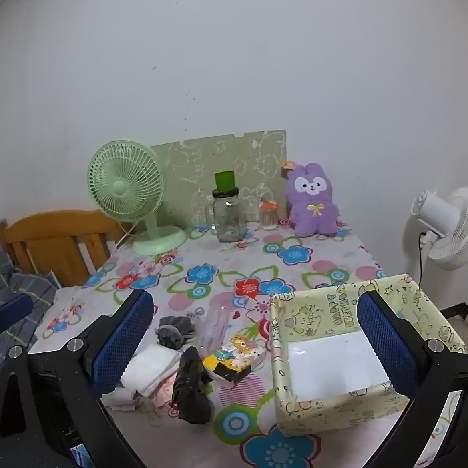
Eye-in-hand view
### After spinning the image a full circle, would the white floor fan at (457,221) lie right or left of centre?
right

### Which way should the green fan at (126,183) slide to get closer to the centre of the photo, left or right?
right

